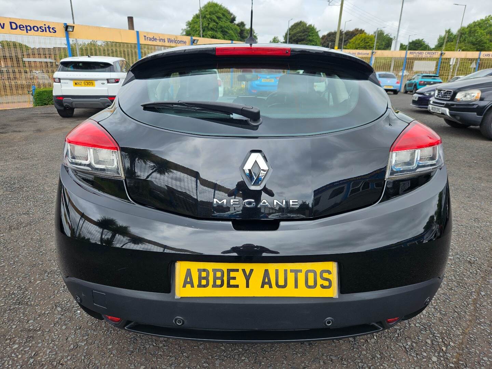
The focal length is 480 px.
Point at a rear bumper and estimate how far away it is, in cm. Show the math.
Position in the image: (353, 240)
Opposite edges: (61, 264), (445, 264)
Size in the image = 445 - 61 = 384 px
Real size ~ 143.8 cm
Distance = focal length * real size / size in the image = 480 * 143.8 / 384 = 179.8 cm
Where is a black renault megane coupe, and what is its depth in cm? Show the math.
Position in the image: (253, 200)
Opposite edges: (58, 197), (448, 203)
Size in the image = sqrt((448 - 58)**2 + (203 - 197)**2) = 390 px
Real size ~ 148.4 cm
Distance = focal length * real size / size in the image = 480 * 148.4 / 390 = 182.6 cm
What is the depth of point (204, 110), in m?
1.92
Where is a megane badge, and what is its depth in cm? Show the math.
Position in the image: (255, 169)
Opposite edges: (255, 189), (256, 150)
Size in the image = sqrt((256 - 255)**2 + (189 - 150)**2) = 39 px
Real size ~ 14.4 cm
Distance = focal length * real size / size in the image = 480 * 14.4 / 39 = 177.2 cm
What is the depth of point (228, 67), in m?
2.12
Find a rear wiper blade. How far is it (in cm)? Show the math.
Position in the image: (214, 108)
Opposite edges: (142, 104), (259, 113)
Size in the image = sqrt((259 - 142)**2 + (113 - 104)**2) = 117 px
Real size ~ 46.5 cm
Distance = focal length * real size / size in the image = 480 * 46.5 / 117 = 190.8 cm
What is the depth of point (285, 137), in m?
1.84
